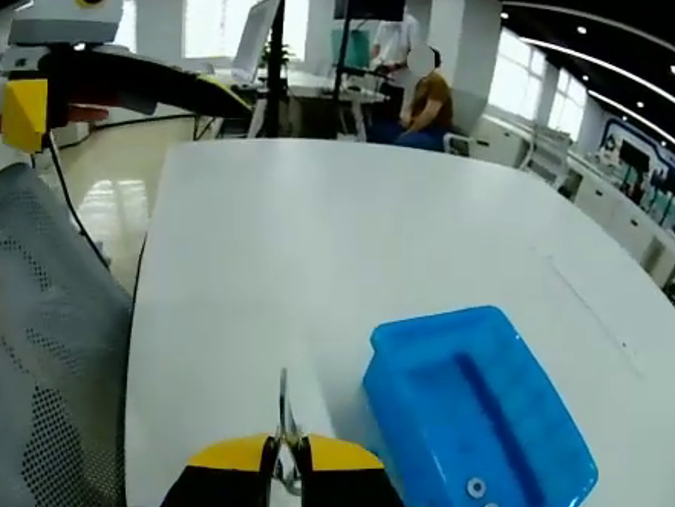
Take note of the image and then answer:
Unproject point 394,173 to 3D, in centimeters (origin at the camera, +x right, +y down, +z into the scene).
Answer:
(11.2, -15.3, 60.6)

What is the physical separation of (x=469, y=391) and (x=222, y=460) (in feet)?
0.69

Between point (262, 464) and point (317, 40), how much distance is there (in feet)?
14.68

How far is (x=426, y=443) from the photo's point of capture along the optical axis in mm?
143

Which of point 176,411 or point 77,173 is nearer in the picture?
point 176,411

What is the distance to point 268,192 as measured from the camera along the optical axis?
0.44 metres

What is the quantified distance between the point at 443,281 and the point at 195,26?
13.607 feet

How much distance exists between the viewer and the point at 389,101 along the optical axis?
7.295ft

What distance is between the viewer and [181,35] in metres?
2.91

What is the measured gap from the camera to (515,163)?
101.29 inches

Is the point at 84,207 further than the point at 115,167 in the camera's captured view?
No

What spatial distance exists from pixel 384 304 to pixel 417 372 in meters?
0.08

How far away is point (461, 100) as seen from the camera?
1999 mm

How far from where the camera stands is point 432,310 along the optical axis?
0.992 ft

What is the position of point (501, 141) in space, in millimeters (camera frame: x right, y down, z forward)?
(1600, -1075, 2699)

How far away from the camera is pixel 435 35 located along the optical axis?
3125mm

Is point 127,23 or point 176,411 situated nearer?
point 176,411
